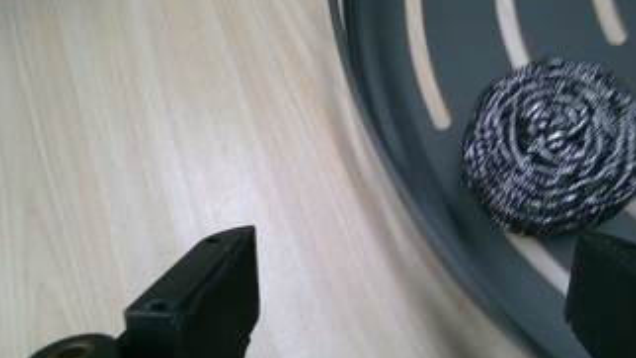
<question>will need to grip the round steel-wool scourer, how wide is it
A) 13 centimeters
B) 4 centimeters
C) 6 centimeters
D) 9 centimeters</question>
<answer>C)</answer>
